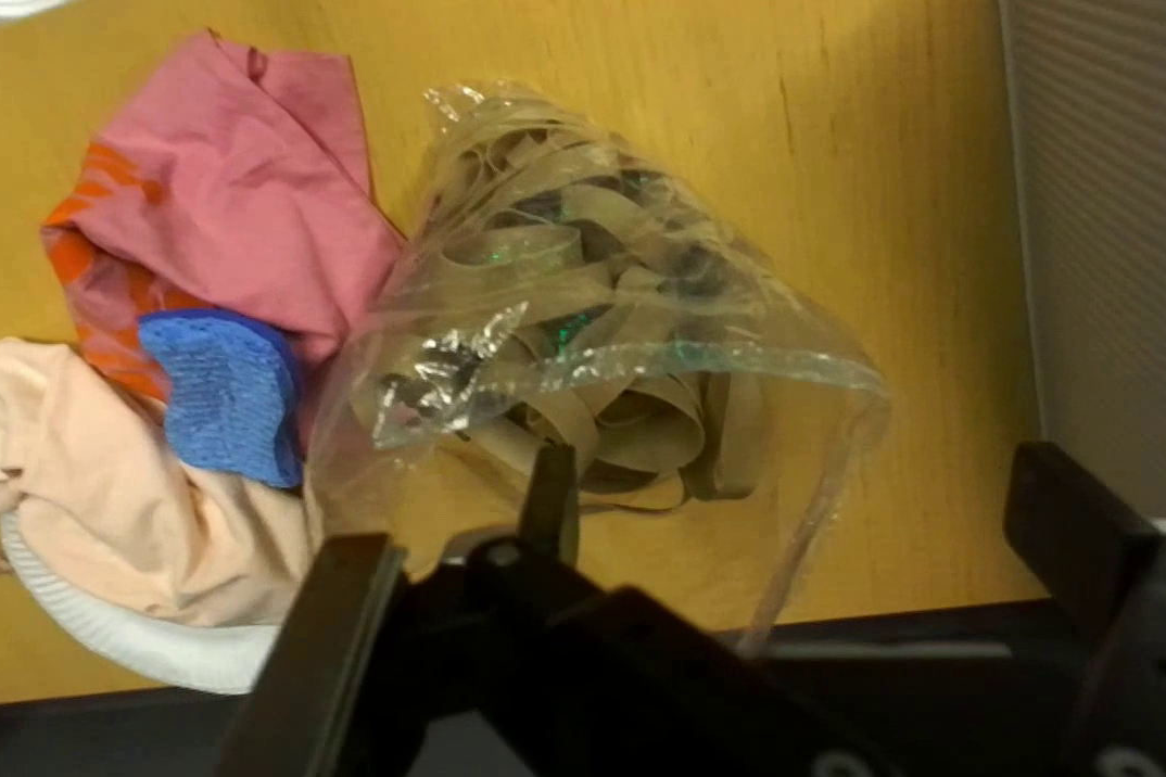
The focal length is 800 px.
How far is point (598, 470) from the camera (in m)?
0.254
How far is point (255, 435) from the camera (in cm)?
39.8
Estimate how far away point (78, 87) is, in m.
0.388
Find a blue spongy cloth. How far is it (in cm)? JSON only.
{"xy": [227, 361], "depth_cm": 36.3}
